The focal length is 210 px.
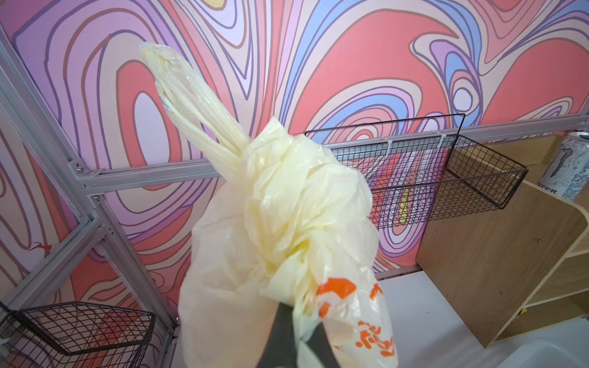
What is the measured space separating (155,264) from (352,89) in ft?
2.066

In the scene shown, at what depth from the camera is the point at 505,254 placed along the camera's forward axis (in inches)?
17.52

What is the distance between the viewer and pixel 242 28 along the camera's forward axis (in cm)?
35.4

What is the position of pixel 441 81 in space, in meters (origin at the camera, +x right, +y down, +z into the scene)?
(0.331, -0.211, 0.467)

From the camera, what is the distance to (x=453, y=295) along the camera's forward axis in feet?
1.957

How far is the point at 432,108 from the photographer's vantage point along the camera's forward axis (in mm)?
492

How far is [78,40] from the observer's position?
0.317 m

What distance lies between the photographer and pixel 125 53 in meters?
0.336

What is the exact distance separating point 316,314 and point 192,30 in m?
0.426

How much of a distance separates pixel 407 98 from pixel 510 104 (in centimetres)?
28.7

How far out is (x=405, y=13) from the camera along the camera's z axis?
0.396m

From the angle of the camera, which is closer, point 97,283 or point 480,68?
point 97,283

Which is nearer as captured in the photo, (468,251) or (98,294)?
(98,294)

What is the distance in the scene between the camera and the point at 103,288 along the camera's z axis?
436 millimetres

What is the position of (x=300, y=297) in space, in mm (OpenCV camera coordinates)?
(2, 43, 82)

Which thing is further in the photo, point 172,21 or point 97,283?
point 97,283

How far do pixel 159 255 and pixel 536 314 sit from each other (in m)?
1.019
